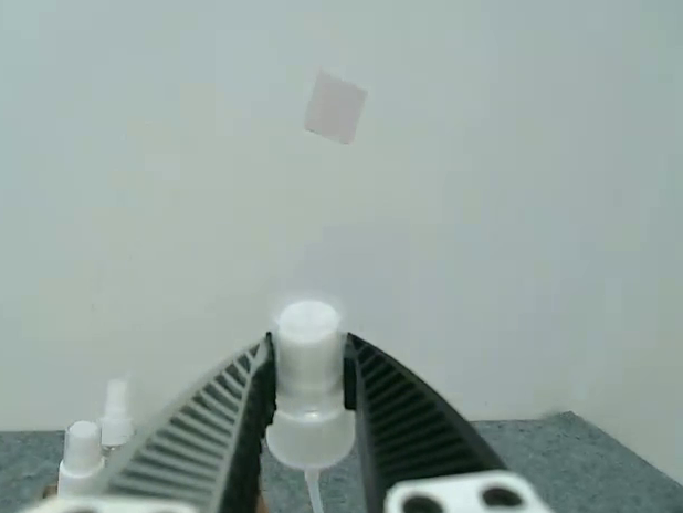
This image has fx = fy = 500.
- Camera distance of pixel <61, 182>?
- 0.44 metres, roughly.
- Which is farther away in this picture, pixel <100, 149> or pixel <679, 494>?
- Looks like pixel <679, 494>.
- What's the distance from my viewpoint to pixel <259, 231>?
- Depth: 0.52 metres.
